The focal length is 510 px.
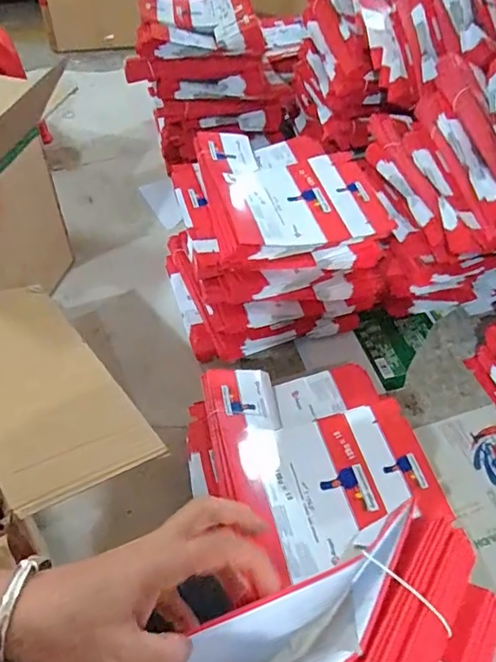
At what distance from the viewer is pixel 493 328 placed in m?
1.007

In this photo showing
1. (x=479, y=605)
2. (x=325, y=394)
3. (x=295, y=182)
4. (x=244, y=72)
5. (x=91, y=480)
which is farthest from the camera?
(x=244, y=72)

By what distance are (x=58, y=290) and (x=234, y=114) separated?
684 mm

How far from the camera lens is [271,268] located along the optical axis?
93.9cm

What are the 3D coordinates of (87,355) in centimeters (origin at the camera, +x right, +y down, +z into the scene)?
(-22.7, 3.5, 72.0)

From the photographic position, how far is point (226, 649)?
1.113ft

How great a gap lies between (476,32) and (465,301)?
571 millimetres

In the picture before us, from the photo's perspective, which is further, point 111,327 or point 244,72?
point 244,72

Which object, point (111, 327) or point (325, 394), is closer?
point (325, 394)

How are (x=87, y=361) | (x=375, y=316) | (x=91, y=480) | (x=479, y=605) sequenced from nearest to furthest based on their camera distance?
(x=479, y=605) < (x=91, y=480) < (x=87, y=361) < (x=375, y=316)

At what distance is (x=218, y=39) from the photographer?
1320mm

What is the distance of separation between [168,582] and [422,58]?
4.023ft

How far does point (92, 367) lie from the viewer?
70.8cm

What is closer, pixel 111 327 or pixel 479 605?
pixel 479 605

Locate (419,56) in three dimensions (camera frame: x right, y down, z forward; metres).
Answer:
(0.389, -0.621, 1.151)

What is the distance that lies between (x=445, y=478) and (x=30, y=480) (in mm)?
719

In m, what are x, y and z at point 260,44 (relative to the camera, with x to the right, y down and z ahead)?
(0.033, -0.750, 1.328)

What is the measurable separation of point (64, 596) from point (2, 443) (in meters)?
0.334

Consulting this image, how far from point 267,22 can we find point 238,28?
2.324ft

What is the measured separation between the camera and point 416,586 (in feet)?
1.051

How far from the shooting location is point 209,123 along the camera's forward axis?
1.426m

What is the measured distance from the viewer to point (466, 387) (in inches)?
42.02

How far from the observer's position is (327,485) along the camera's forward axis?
74.7 cm
